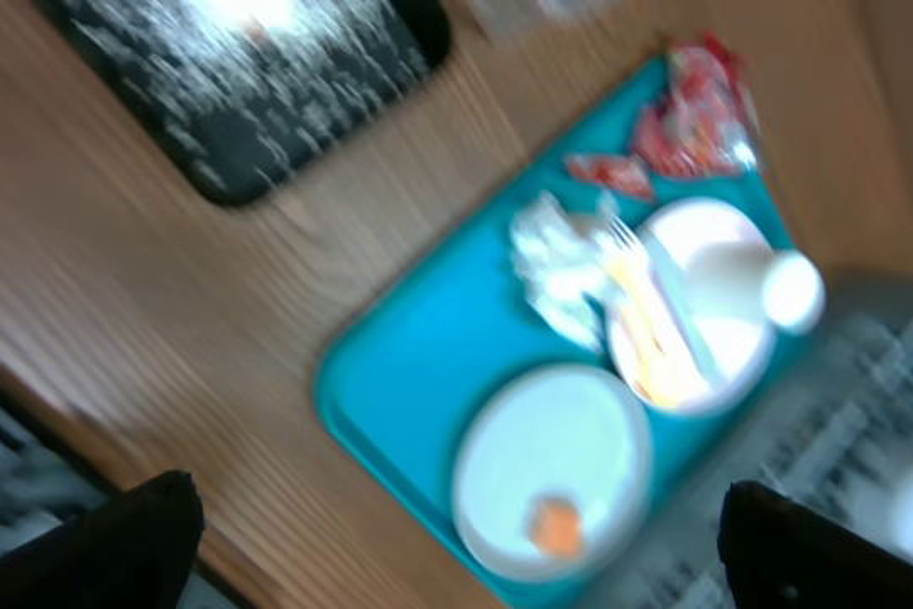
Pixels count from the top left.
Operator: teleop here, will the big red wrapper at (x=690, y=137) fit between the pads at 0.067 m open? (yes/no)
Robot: No.
